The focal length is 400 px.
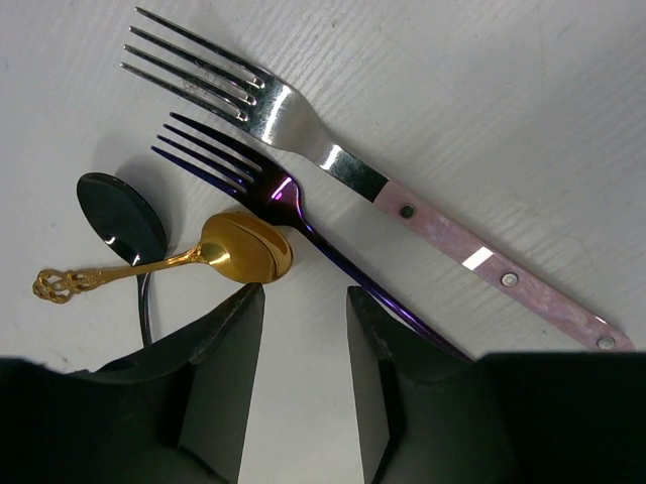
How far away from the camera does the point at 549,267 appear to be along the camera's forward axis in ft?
0.486

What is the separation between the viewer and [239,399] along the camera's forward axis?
0.358 ft

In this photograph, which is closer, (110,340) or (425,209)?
(425,209)

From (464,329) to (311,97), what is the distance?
11.3 centimetres

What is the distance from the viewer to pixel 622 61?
4.65 inches

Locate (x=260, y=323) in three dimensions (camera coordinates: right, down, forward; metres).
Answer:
(-0.021, 0.027, 0.145)

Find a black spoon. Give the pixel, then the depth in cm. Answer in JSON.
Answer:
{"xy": [119, 216], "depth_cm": 16.0}

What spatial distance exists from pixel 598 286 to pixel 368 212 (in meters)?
0.091

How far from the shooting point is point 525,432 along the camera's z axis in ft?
0.100

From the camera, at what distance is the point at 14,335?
0.237 meters

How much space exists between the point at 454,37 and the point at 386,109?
0.030 metres

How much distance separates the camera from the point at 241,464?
0.239 m

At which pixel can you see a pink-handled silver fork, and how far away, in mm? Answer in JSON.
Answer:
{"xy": [444, 231], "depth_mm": 144}

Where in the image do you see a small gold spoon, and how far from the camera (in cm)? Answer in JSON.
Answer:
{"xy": [236, 250], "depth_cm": 15.5}

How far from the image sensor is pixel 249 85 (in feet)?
0.466

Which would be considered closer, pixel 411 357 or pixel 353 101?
pixel 411 357

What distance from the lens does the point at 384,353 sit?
0.083 m

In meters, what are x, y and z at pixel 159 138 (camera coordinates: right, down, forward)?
(-0.065, -0.045, 0.160)

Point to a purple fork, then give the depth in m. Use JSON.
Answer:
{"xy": [273, 193], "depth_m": 0.158}

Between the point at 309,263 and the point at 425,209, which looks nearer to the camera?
the point at 425,209

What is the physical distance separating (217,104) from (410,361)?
0.118 meters
